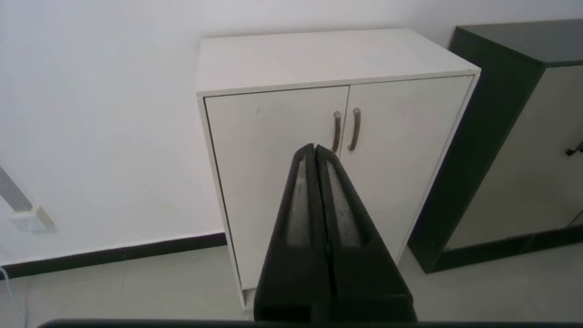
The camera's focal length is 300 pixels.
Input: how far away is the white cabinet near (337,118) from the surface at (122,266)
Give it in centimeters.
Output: 94.1 centimeters
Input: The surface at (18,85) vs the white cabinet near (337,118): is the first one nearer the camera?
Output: No
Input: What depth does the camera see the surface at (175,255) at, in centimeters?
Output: 106.2 centimeters
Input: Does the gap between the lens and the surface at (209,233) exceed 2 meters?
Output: No
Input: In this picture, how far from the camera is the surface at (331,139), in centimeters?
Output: 54.9 centimeters
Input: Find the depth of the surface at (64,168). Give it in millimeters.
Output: 787 millimeters
